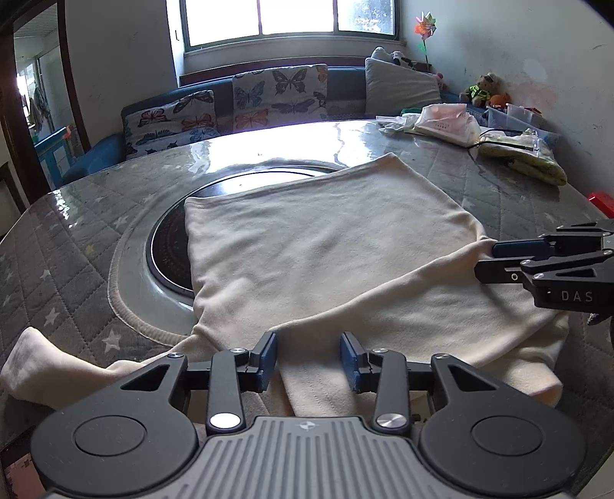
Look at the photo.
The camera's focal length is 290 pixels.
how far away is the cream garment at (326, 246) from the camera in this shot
25 cm
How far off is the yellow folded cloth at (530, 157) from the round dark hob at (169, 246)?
57 cm
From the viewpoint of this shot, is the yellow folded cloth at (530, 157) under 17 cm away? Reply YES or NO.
NO
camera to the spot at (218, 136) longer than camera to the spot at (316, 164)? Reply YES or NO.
YES
